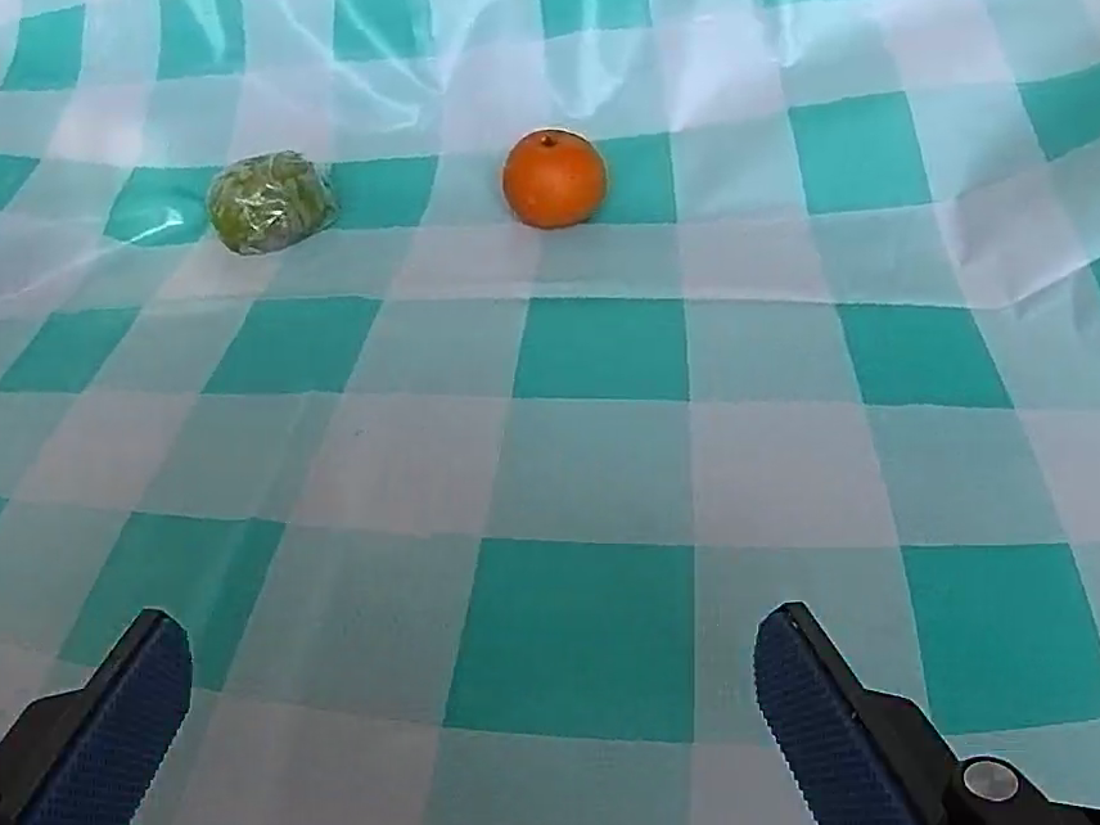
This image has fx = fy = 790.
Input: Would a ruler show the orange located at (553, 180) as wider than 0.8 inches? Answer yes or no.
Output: yes
